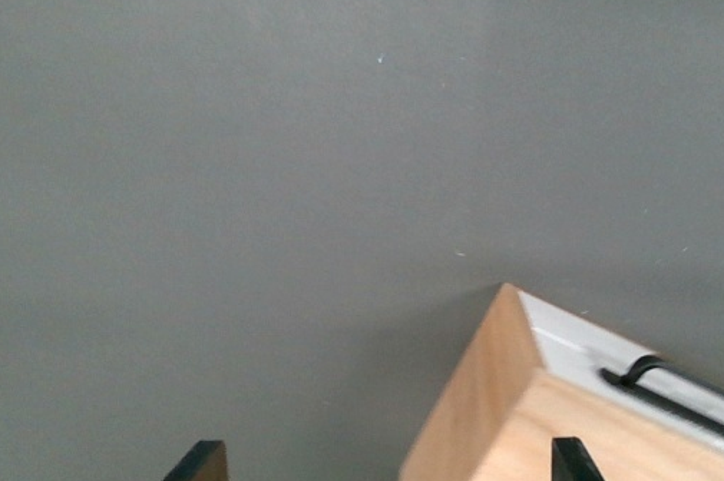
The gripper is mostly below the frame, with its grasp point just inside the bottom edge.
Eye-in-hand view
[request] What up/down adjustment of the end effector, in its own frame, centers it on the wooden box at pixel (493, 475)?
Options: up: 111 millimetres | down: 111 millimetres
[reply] down: 111 millimetres
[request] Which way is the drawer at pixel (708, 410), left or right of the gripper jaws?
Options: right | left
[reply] right
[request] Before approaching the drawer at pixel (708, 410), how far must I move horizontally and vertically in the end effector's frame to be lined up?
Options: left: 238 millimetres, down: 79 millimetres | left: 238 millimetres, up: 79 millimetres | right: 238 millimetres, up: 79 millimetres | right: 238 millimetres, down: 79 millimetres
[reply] right: 238 millimetres, down: 79 millimetres
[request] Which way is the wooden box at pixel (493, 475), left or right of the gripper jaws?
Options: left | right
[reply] right
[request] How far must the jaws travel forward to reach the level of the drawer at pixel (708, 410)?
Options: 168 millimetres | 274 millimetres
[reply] 274 millimetres
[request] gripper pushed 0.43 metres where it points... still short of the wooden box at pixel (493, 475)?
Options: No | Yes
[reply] No
